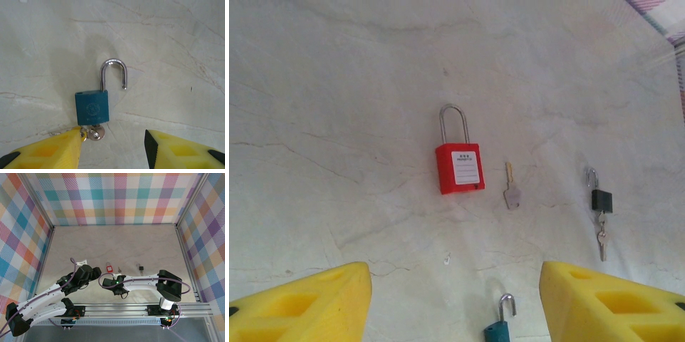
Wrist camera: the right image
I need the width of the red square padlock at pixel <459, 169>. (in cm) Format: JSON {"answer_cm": 4.0}
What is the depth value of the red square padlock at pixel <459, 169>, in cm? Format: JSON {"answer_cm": 25.4}
